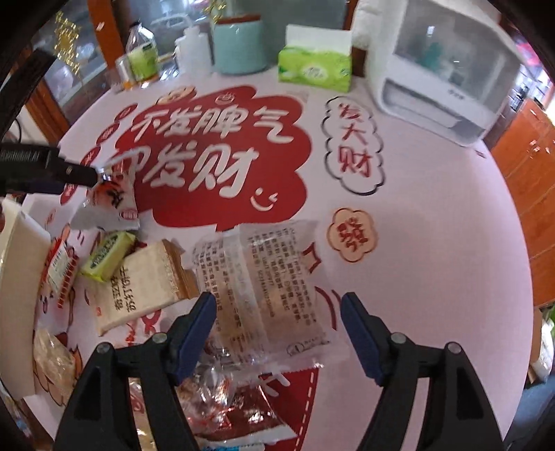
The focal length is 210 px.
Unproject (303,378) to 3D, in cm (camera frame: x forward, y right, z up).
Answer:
(14.2, 2.0, -11.1)

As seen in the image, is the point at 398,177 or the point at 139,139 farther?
the point at 139,139

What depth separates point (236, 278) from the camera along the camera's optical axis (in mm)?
129

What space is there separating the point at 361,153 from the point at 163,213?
0.242m

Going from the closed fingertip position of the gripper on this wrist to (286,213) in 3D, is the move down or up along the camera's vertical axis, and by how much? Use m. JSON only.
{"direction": "up", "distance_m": 0.061}

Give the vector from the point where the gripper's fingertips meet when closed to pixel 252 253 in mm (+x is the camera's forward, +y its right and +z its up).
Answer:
(6, -18, 27)

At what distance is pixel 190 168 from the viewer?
8.80 inches

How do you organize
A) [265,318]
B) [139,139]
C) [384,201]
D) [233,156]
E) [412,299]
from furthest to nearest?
[139,139] → [233,156] → [384,201] → [412,299] → [265,318]

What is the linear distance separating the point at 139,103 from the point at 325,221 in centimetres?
45.1

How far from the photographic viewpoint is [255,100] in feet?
0.934

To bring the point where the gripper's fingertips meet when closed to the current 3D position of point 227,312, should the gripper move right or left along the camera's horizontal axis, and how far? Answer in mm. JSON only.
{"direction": "left", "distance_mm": 32}

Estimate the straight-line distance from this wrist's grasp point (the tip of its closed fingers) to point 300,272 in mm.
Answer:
20

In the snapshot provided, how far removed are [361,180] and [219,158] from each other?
0.543 ft

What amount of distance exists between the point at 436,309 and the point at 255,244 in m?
0.188

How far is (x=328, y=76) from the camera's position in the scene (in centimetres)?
27.9

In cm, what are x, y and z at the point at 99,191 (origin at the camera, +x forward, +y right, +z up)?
(15.6, -18.4, 4.8)

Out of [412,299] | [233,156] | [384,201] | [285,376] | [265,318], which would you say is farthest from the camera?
[233,156]

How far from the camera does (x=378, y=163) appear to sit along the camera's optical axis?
23.2 cm

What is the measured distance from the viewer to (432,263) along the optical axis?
180mm

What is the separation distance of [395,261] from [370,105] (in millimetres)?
281

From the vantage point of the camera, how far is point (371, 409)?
0.414 ft

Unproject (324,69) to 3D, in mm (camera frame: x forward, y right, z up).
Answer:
(271, 79, 288)

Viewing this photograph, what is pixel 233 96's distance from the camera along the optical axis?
0.957 feet

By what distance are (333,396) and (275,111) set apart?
345 millimetres

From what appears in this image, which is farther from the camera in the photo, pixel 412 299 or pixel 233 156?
pixel 233 156

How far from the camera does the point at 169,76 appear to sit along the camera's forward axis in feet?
1.140

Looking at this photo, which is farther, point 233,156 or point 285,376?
point 233,156
